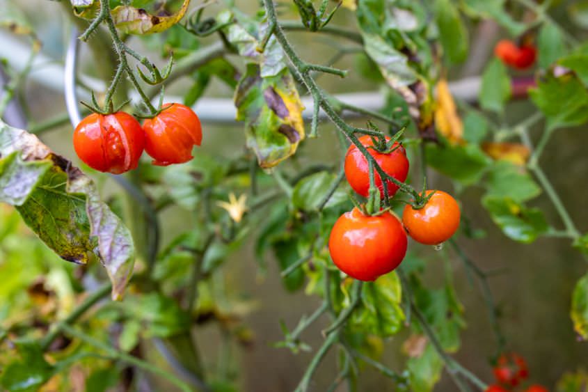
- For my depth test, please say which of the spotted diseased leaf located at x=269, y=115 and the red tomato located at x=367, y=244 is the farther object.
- The spotted diseased leaf is further away.
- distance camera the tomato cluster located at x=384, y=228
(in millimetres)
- 283 millimetres or so.
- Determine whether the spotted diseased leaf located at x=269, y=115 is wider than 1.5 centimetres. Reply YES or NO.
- YES.
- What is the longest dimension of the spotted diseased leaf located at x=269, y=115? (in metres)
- Around 0.043 metres, longest side.
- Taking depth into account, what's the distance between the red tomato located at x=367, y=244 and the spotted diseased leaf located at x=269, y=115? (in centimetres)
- About 7.9 centimetres apart.
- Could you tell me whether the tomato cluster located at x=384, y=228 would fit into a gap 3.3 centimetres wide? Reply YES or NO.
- NO.
